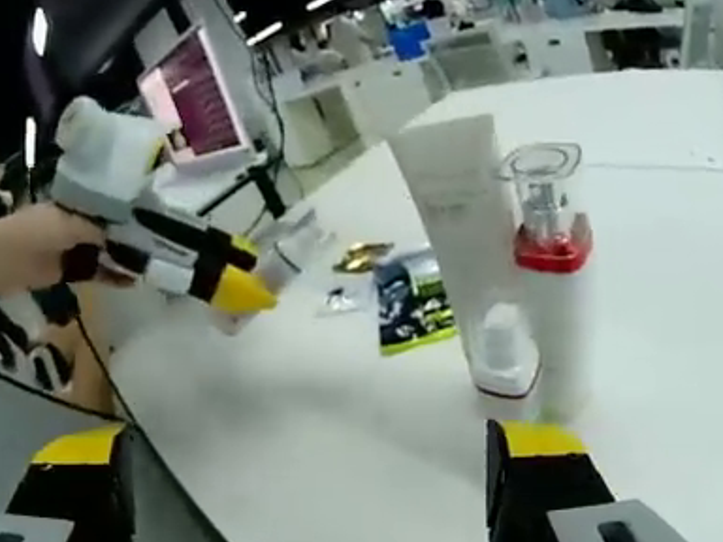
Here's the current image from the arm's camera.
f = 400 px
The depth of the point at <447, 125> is 18.3 centimeters.
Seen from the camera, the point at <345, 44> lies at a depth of 400.2 centimeters.
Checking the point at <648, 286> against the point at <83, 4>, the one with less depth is the point at <648, 286>.
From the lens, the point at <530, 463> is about 8.6 centimeters away.
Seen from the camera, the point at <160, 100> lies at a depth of 69.2 centimeters.
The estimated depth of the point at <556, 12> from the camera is 262.3 centimeters.
